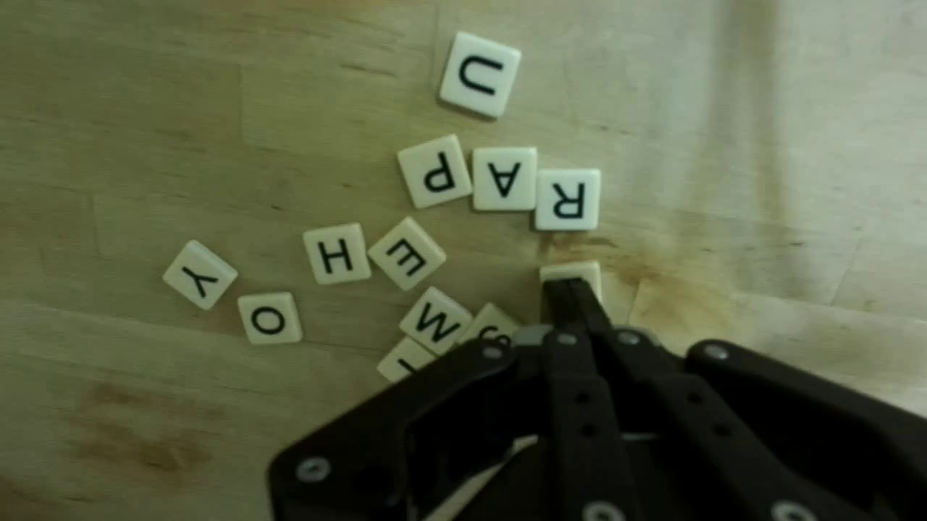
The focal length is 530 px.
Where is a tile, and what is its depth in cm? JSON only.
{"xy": [200, 276], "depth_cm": 17.8}
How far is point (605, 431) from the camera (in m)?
0.088
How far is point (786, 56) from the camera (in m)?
0.143
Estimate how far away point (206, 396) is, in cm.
20.3
